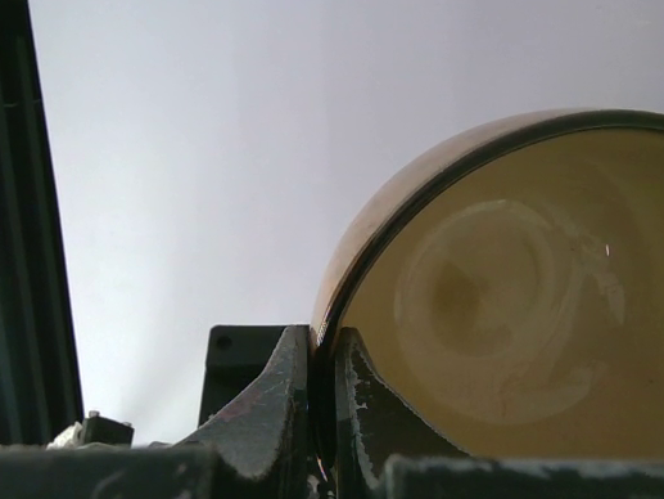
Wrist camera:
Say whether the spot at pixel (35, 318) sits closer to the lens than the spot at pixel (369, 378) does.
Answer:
No
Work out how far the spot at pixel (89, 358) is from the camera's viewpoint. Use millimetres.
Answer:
985 mm
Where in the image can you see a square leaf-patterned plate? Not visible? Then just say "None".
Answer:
None
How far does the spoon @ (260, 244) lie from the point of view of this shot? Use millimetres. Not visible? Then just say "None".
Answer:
None
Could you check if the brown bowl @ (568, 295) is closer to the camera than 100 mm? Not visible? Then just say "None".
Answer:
No
